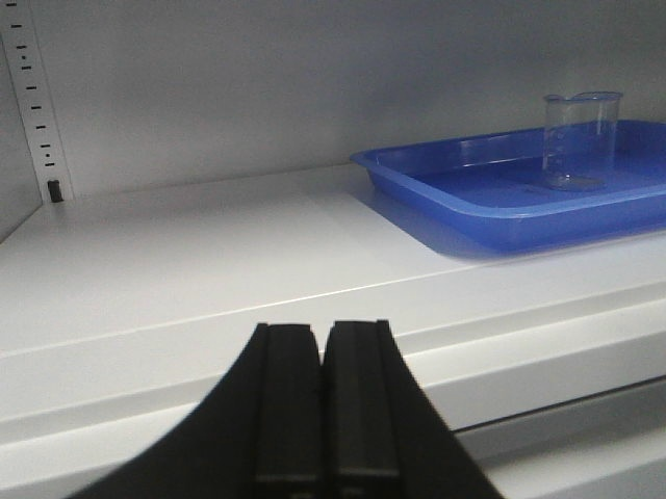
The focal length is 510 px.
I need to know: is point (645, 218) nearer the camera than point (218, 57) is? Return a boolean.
True
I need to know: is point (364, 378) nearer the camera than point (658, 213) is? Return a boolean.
True
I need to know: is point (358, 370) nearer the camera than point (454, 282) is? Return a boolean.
True
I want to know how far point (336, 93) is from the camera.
603 mm
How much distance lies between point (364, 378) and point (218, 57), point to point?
529 mm
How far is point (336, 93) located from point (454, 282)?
382 mm
